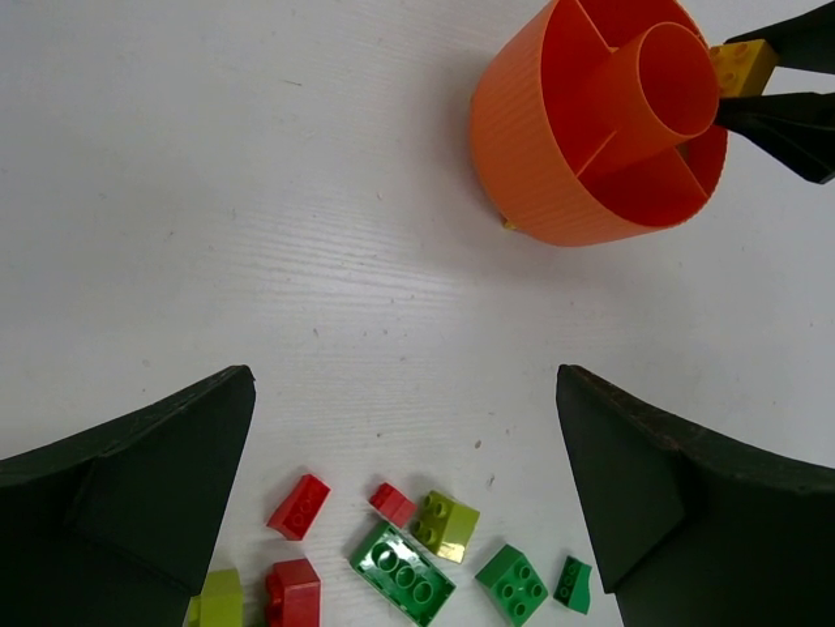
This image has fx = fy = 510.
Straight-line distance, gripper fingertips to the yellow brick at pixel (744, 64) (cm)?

~26.9 cm.

